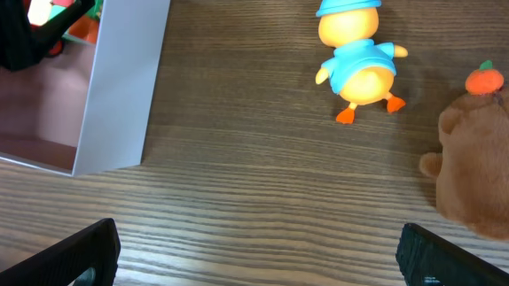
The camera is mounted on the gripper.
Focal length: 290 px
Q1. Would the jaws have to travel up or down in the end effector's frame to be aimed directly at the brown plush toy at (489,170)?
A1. Down.

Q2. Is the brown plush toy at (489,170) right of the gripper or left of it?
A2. Right.

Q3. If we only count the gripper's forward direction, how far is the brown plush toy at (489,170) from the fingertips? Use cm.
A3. 9.3 centimeters.

